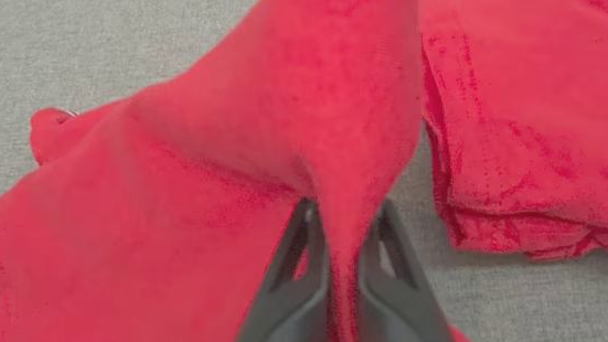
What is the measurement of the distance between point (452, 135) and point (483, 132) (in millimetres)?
11

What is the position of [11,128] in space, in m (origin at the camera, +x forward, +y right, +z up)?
(0.280, -0.149, 0.022)

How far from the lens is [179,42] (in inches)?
11.42

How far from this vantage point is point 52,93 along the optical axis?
287mm

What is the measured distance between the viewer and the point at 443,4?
222 millimetres

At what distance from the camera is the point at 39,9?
32.6 centimetres

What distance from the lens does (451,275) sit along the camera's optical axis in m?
0.213

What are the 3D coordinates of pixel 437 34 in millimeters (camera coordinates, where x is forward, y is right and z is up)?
(205, 51, 52)

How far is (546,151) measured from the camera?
0.179 meters

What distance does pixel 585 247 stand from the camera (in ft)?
0.619

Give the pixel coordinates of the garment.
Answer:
[302,102]

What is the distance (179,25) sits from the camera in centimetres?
29.7
